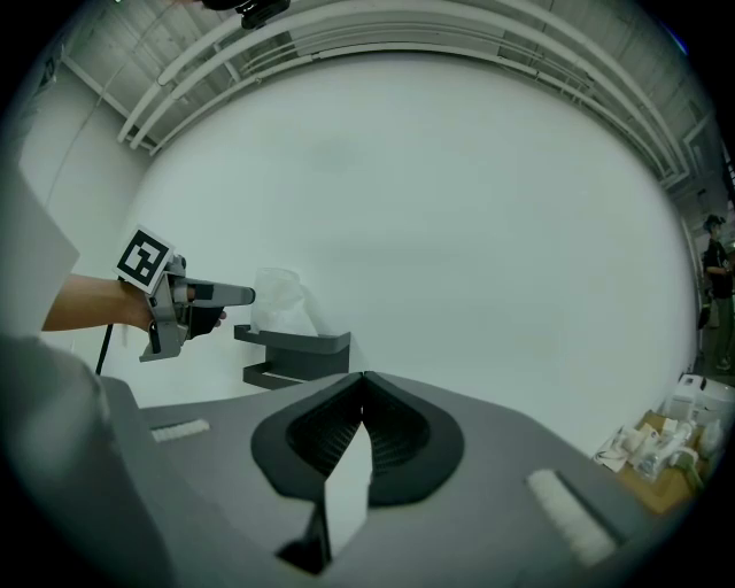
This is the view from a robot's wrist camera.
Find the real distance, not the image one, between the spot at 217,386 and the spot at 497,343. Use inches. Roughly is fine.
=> 26 inches
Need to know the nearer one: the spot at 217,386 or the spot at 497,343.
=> the spot at 497,343
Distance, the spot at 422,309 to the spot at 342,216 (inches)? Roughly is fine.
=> 10 inches
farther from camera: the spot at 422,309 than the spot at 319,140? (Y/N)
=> N
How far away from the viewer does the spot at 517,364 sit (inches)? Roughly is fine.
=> 11 inches
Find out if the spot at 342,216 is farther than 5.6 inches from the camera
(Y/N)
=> Y
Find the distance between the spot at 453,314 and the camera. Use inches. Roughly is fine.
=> 12 inches
